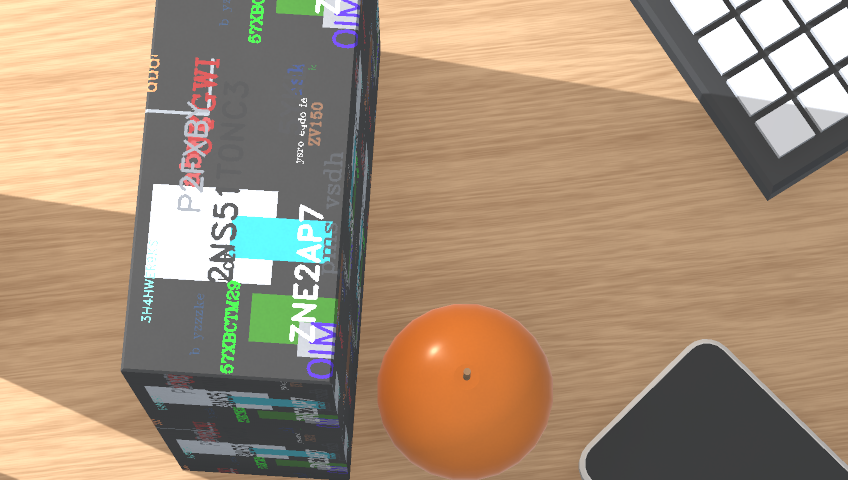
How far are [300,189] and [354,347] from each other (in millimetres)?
151

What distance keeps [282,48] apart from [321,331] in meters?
0.087

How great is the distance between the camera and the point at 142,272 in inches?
28.15

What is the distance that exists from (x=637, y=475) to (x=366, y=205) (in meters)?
0.139

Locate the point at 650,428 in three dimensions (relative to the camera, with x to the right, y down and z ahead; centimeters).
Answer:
(8.2, 6.9, 89.5)

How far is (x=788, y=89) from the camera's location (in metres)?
0.919

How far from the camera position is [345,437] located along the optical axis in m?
0.833

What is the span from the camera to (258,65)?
73.0 cm

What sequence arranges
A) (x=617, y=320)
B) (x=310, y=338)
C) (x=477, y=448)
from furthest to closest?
(x=617, y=320) > (x=477, y=448) > (x=310, y=338)

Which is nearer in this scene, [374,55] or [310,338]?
[310,338]

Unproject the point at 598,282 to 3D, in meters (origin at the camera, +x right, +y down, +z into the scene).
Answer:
(0.065, 0.016, 0.916)

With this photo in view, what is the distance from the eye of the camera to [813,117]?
0.914 m

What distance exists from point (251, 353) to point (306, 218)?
0.043 meters

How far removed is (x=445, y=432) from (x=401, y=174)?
0.394 feet

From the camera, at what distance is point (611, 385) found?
90.7 cm

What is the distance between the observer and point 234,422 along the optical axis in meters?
0.785

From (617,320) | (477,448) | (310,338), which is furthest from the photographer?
(617,320)

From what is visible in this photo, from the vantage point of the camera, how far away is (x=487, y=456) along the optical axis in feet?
2.804

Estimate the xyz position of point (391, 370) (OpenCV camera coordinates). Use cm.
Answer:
(-1.1, 4.6, 86.1)

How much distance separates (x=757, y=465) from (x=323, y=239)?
0.244 m

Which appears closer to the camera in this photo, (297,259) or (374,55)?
(297,259)

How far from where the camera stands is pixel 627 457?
2.927ft

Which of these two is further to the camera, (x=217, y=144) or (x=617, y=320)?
(x=617, y=320)
